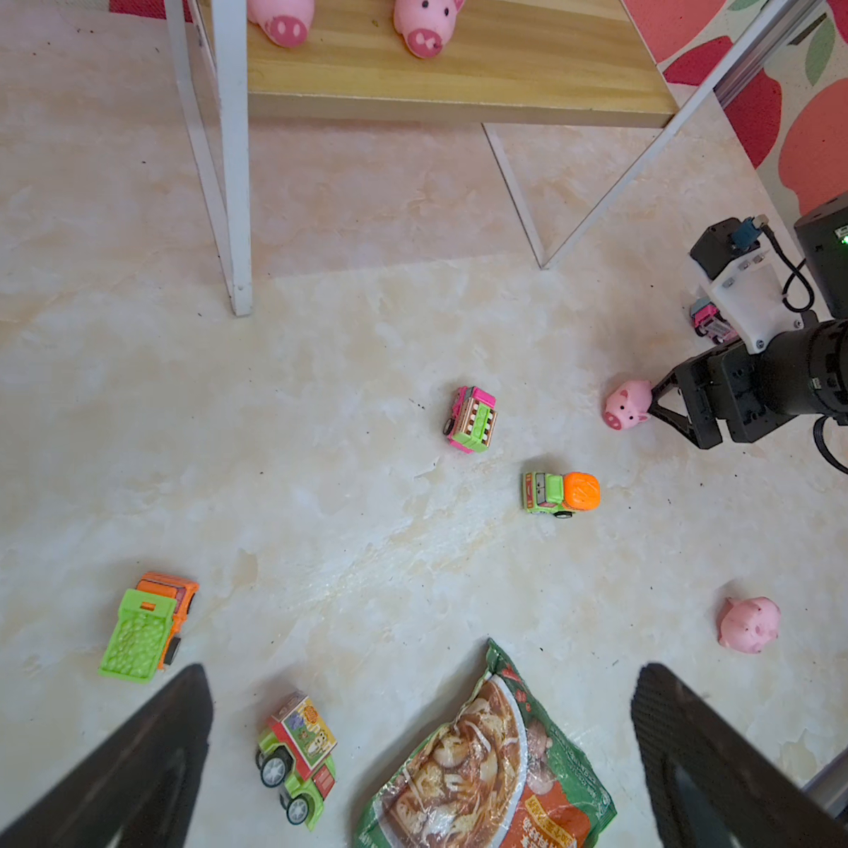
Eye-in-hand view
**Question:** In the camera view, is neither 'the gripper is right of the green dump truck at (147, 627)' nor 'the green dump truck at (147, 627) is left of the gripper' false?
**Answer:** Yes

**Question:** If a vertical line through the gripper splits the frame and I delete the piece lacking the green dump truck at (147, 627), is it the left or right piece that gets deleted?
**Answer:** Right

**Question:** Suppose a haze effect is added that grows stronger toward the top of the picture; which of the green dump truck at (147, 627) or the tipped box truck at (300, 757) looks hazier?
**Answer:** The green dump truck

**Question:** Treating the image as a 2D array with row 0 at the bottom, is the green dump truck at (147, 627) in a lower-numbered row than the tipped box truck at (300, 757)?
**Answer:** No

